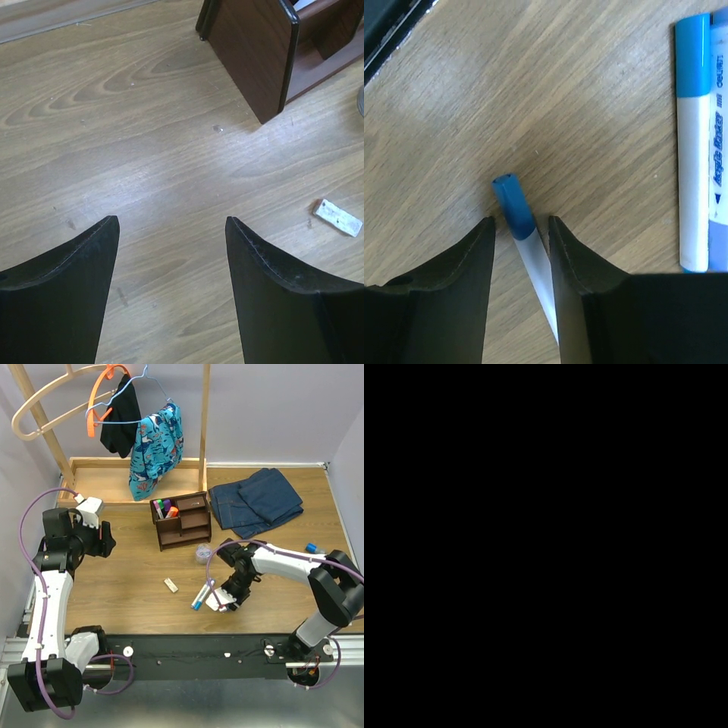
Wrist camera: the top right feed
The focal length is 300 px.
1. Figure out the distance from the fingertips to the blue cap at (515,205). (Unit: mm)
14
